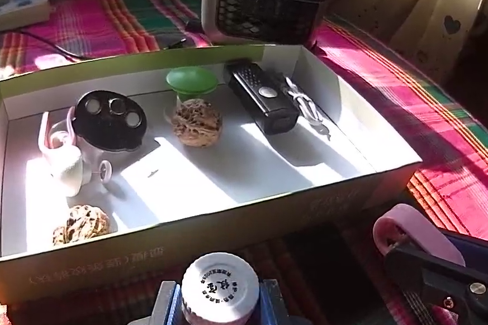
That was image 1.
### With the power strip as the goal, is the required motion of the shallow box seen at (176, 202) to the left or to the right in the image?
Left.

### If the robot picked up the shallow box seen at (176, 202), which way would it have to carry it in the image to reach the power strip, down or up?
Up.

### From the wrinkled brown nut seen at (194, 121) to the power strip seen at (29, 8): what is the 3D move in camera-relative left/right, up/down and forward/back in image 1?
8.2 in left, then 7.3 in up, then 4.8 in forward.

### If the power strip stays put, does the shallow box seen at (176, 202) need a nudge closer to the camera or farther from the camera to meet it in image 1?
Farther.

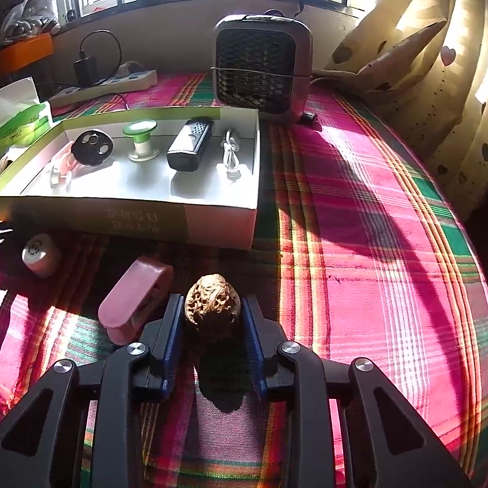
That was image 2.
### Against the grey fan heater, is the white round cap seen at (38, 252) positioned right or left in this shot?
Left.

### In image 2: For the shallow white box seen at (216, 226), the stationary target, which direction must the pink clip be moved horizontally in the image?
Right.

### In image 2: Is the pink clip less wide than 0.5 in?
No.

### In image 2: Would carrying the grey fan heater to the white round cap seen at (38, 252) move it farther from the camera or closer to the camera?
Closer.

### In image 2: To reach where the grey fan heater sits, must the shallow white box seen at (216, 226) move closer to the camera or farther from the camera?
Farther.

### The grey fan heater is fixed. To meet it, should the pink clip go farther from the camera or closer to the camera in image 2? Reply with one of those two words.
Farther.

